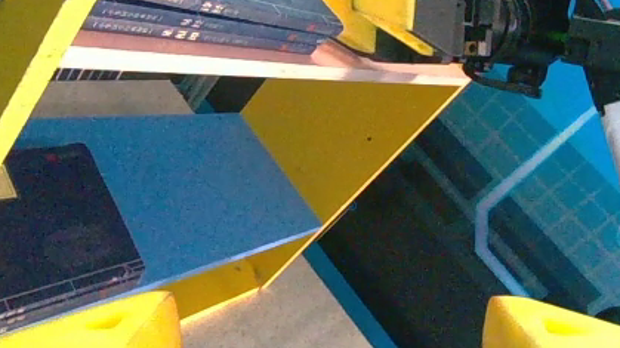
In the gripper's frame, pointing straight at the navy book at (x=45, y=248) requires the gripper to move down.
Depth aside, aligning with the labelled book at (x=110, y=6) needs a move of 3.6 inches to the left and 0.2 inches up.
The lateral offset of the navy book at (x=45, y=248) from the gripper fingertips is 8.4 inches to the left.
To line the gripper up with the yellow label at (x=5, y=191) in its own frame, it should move 9.7 inches to the left and 7.0 inches down.
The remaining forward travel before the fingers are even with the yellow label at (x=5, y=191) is 11.3 inches.
